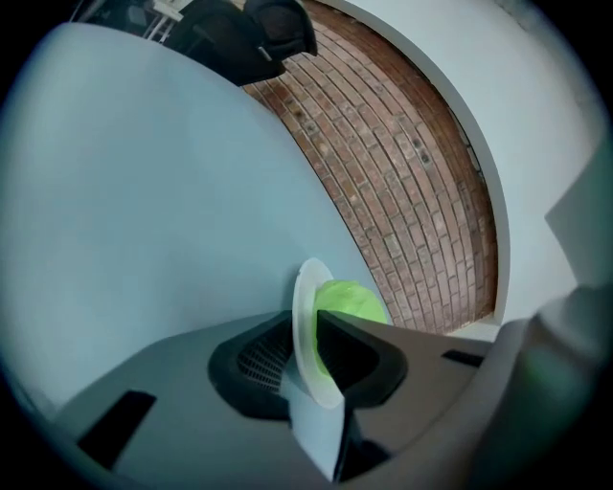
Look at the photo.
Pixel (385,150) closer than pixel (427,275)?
Yes.
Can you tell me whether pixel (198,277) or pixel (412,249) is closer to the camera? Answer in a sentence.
Pixel (198,277) is closest.
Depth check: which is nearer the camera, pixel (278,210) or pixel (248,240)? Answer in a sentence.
It looks like pixel (248,240) is nearer.
